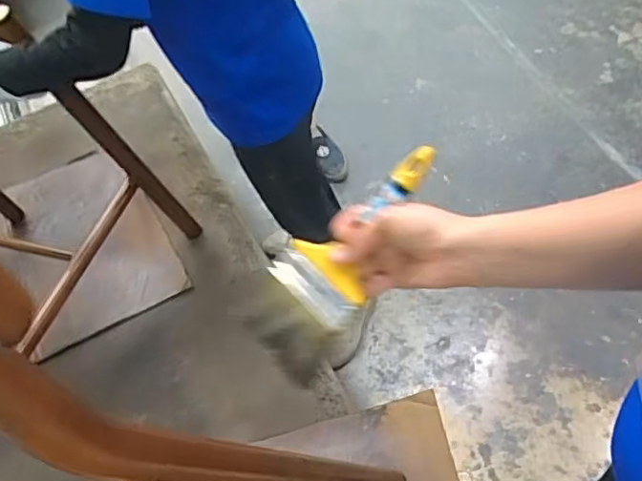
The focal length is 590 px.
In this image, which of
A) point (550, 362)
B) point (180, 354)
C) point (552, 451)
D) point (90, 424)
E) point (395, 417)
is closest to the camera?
point (90, 424)

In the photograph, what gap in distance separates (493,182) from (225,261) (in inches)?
35.17

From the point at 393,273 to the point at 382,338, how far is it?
1.059 m

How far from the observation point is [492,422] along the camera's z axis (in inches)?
54.63

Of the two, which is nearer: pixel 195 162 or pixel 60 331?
pixel 60 331

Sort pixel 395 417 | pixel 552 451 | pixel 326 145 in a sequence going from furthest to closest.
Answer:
pixel 326 145 > pixel 552 451 > pixel 395 417

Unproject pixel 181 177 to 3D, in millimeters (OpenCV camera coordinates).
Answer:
(-339, -151, 1517)

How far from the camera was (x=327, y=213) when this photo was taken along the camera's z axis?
1357mm

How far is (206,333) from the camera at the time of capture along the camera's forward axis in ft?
3.854

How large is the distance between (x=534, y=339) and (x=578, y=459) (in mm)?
326

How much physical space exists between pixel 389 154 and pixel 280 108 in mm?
938

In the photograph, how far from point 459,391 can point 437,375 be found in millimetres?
75

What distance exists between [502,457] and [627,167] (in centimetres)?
95.1

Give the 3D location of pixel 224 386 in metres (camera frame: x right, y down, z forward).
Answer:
(-0.177, 0.271, 1.106)

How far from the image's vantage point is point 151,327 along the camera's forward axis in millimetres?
1247

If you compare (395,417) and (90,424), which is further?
(395,417)

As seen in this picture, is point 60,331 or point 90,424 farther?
point 60,331

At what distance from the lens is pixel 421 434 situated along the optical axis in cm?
102.9

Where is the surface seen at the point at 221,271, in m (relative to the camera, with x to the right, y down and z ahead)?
(-0.206, 0.067, 1.270)

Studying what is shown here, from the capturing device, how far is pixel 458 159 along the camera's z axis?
6.035ft

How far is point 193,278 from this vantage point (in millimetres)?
1299

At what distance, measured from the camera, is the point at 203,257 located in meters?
1.325

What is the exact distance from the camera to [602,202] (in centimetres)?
46.1
